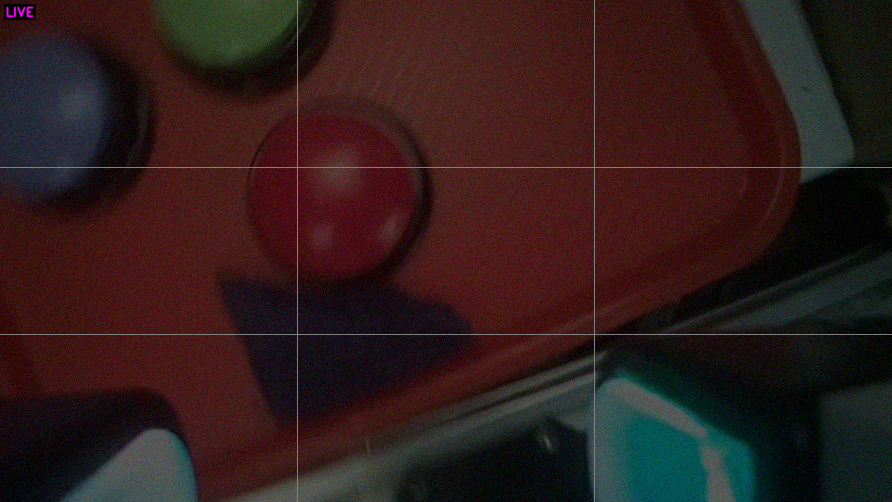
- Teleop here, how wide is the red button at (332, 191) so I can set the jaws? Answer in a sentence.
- I'd put it at 0.080 m.
